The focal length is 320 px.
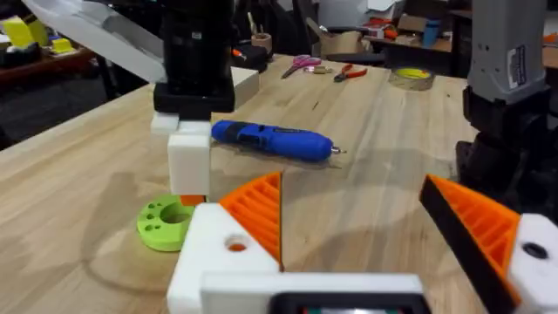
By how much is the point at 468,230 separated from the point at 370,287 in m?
0.059

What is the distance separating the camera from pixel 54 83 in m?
3.148

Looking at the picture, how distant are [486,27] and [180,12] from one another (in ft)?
1.030

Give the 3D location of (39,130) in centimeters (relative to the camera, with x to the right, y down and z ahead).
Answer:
(-173.3, -21.9, 232.0)

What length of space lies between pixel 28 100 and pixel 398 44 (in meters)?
3.079

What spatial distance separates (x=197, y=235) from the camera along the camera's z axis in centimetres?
14.0

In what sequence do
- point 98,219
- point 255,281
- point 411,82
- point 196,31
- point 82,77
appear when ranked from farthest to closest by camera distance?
1. point 82,77
2. point 411,82
3. point 98,219
4. point 196,31
5. point 255,281

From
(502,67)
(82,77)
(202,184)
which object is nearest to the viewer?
(202,184)

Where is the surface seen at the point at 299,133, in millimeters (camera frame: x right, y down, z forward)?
(36, -41, 497)

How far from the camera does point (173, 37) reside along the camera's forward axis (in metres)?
0.247

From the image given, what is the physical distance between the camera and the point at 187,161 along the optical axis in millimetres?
292

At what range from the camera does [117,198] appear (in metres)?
0.431

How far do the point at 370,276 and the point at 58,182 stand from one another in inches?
19.34

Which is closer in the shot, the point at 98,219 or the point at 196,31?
the point at 196,31

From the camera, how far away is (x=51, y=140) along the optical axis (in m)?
0.556

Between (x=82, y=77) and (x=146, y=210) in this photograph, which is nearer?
(x=146, y=210)

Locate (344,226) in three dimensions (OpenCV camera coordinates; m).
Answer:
(0.084, 0.081, 0.392)

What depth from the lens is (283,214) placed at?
408 mm

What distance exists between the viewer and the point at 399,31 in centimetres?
222.4

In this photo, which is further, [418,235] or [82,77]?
[82,77]

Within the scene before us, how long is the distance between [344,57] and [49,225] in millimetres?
1025

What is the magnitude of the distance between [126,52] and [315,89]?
57.5cm

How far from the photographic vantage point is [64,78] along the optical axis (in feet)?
10.740
